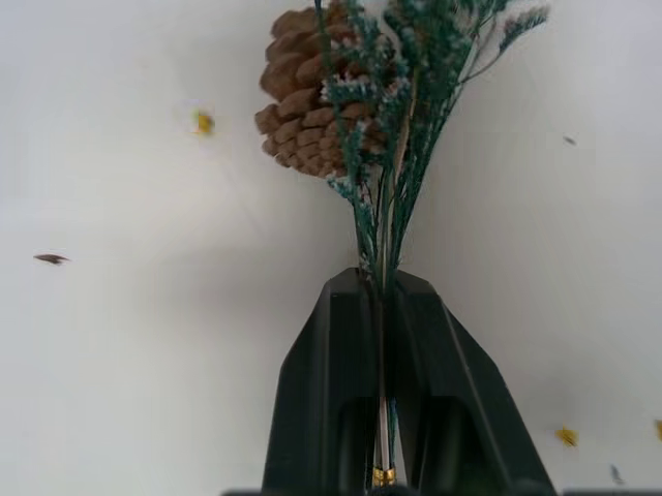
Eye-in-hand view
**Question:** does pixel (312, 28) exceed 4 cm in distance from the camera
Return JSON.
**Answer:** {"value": true}

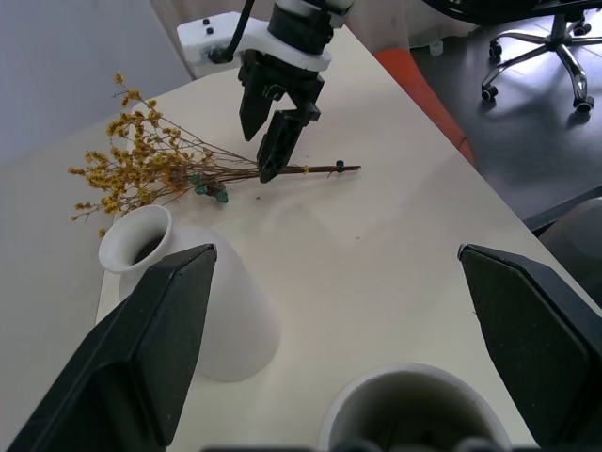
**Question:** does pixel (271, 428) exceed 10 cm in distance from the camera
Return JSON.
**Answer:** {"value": true}

